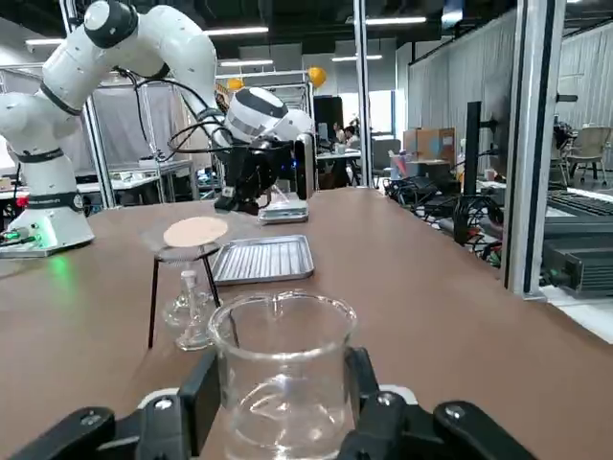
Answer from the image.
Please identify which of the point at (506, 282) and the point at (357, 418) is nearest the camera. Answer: The point at (357, 418)
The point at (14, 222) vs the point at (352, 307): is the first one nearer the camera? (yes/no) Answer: No
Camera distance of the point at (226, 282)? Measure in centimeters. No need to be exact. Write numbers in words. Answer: Sixty-six centimetres
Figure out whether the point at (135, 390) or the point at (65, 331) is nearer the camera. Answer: The point at (135, 390)
